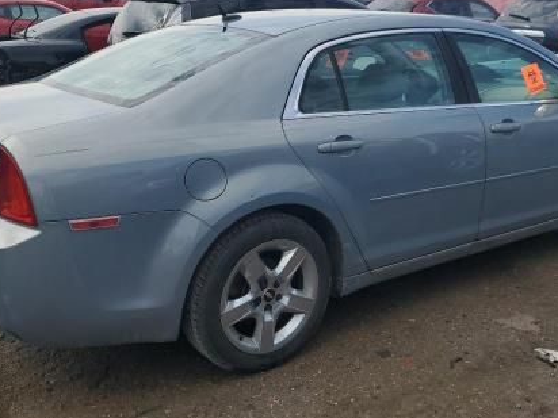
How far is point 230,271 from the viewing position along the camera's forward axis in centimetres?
291

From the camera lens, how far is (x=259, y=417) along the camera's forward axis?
2859 mm

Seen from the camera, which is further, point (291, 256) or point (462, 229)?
point (462, 229)

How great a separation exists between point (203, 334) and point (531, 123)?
7.28ft

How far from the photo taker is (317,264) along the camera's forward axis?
3.18 metres

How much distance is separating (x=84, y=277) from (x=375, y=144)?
143 cm

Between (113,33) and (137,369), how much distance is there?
4882mm

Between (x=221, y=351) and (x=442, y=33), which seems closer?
(x=221, y=351)

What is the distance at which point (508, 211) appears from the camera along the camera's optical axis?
153 inches

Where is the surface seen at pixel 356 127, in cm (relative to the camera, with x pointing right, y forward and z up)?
(36, 321, 38)

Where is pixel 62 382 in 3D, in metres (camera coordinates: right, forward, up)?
(-0.94, 3.15, -0.76)

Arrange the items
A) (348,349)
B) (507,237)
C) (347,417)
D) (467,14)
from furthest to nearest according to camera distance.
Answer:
(467,14), (507,237), (348,349), (347,417)

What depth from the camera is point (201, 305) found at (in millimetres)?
2878

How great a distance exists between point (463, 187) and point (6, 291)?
2233 millimetres

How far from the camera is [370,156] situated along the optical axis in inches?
127

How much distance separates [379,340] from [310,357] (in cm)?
39

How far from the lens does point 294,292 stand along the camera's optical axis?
3.16 metres

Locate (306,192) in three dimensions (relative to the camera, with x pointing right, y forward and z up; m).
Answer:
(0.12, 3.03, 0.07)

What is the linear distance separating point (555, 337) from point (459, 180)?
0.93 meters

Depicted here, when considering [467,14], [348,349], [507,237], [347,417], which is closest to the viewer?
[347,417]

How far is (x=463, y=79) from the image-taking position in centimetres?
368

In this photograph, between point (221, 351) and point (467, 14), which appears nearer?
point (221, 351)

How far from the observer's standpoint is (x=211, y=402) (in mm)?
2968
